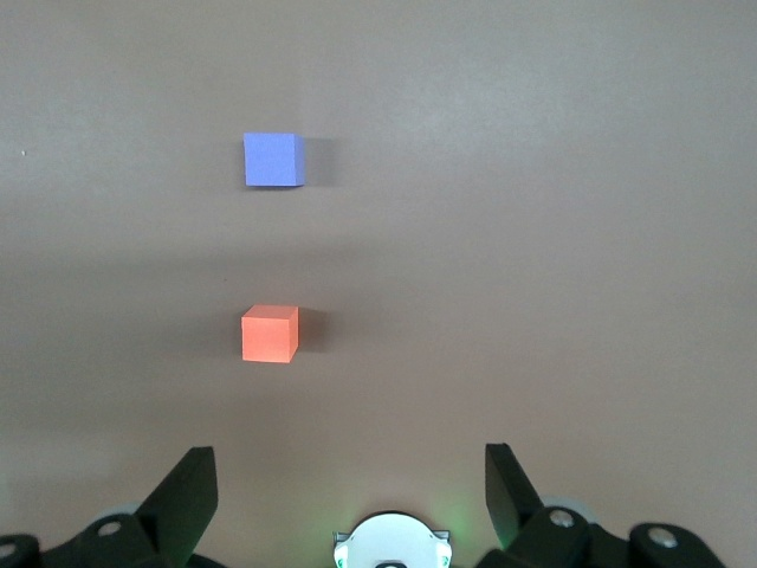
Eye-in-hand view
Taking the top-left corner as the origin, which would have the maximum y pixel coordinate, the orange block at (x=269, y=326) or the blue block at (x=275, y=154)? Format: JSON
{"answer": "the orange block"}
Turn the image upside down: which of the orange block at (x=269, y=326) or the blue block at (x=275, y=154) would now appear higher? Format: JSON
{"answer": "the orange block"}
